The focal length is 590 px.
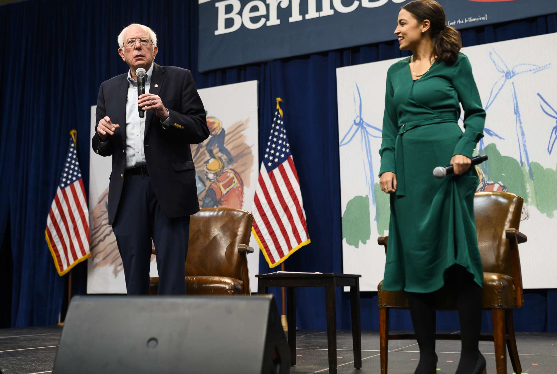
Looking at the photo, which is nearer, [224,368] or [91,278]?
[224,368]

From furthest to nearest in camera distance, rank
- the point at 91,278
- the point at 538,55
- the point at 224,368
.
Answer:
the point at 91,278 → the point at 538,55 → the point at 224,368

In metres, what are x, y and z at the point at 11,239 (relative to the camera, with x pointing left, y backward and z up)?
(2.82, -6.21, -0.56)

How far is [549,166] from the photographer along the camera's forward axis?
4221mm

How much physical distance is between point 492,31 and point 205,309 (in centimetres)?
420

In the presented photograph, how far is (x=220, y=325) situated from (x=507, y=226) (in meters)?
1.67

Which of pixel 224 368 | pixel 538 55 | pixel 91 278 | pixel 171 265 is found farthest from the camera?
pixel 91 278

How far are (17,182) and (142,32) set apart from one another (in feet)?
15.3

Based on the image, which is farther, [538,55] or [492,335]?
[538,55]

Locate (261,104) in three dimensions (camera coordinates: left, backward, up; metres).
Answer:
(0.15, -5.31, 0.75)

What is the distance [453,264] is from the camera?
6.23ft

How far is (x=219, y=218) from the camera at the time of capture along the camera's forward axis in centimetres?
327

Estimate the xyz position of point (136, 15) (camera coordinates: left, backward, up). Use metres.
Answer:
(1.47, -6.08, 1.77)

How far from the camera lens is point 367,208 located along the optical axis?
471cm

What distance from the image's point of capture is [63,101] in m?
6.26

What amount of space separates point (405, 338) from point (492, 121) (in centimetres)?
263

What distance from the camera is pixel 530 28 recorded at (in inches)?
177

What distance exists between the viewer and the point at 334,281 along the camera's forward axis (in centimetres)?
240

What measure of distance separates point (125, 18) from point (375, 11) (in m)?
2.72

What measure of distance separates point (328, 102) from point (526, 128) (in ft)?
5.32

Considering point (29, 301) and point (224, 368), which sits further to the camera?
point (29, 301)

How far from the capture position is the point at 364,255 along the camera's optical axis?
4660 mm

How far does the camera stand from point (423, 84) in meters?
2.03
